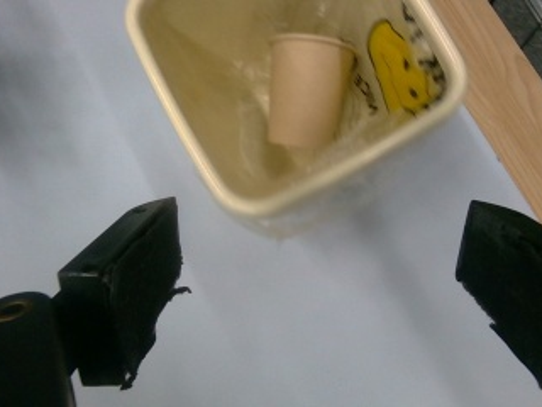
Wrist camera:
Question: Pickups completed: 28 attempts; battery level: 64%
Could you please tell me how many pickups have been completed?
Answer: 28 attempts

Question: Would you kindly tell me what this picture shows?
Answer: It shows a cream-coloured bin holding a paper cup, seen between the two dark fingers of a gripper.

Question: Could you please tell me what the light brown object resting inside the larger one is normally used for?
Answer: It is normally used for holding drinks.

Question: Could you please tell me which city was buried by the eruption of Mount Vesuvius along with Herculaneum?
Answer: Pompeii

Question: Camera distance of point column 12, row 117? (Unit: m) Answer in JSON.
Answer: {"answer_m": 0.363}

Question: Need to know the nearer one: point column 488, row 331 or the yellow smiley at column 395, row 56. Answer in JSON.
Answer: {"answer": "yellow smiley at column 395, row 56"}

Question: the depth at point column 429, row 317? (Unit: m) Answer in JSON.
Answer: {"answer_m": 0.324}

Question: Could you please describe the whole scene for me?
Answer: A cream-coloured bin with a clear plastic liner stands on a pale surface, with a light brown paper cup inside it and a yellow cartoon face on its side. Two dark gripper fingers with worn edges reach in from the left and right. A strip of wood-coloured surface is visible at the upper right.

